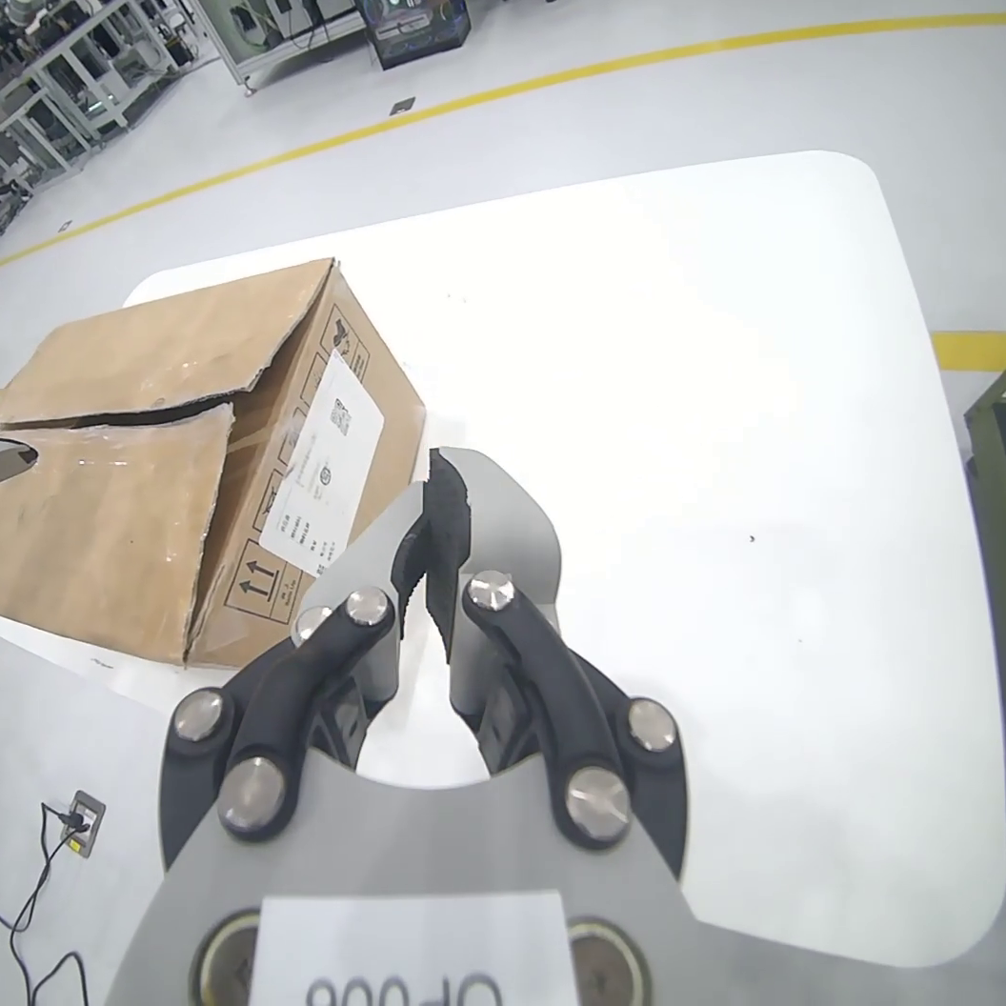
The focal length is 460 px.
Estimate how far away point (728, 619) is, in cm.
25.9
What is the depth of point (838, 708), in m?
0.220
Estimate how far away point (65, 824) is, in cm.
102.6
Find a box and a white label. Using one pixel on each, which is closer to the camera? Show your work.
Box: pixel (218, 438), depth ≈ 23.6 cm
White label: pixel (311, 514), depth ≈ 27.8 cm
Compare the depths: 23.6 < 27.8
Closer to the camera: box
